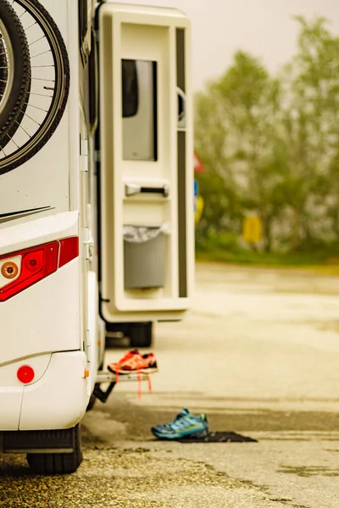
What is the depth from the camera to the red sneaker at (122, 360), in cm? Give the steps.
Edges: (109, 371), (138, 351)
Physical size parallel to the image plane ≈ 24.0 cm
Apparent size = √((138 − 109)² + (371 − 351)²) = 35 px
Focal length ≈ 1520 px
Distance from the camera = focal length × physical size / apparent size = 1520 × 24.0 / 35 = 1042.3 cm
